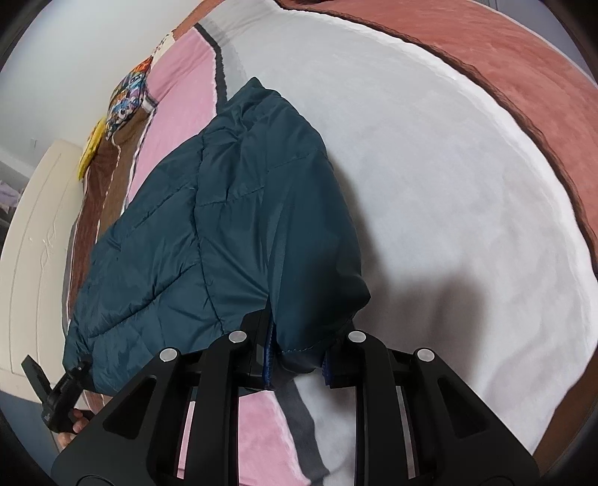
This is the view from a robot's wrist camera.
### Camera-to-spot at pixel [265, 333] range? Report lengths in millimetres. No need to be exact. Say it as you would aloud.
eighty-five millimetres

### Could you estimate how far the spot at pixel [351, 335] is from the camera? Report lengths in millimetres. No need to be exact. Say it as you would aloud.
seventy-nine millimetres

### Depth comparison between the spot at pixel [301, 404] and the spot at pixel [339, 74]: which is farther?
the spot at pixel [339, 74]

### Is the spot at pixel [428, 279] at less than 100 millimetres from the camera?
no

